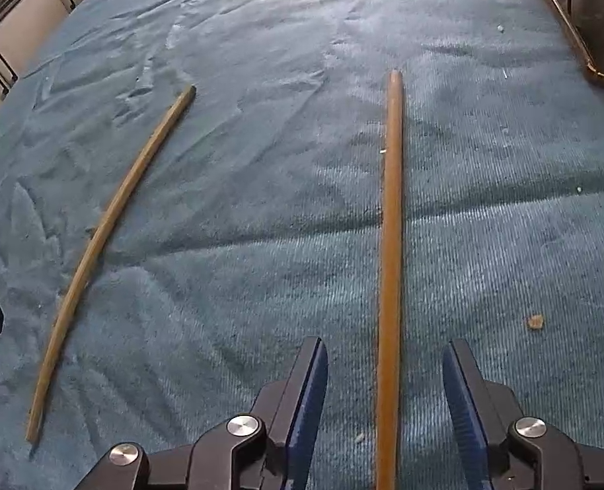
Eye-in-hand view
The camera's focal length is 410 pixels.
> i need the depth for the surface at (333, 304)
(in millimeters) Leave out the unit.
158
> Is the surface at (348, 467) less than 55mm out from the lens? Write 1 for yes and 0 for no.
0
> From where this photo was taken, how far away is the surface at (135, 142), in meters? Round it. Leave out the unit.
0.25
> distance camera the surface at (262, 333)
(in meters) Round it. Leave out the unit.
0.16
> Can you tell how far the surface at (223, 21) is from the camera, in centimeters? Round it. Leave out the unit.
30
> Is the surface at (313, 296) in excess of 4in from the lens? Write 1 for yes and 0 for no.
1
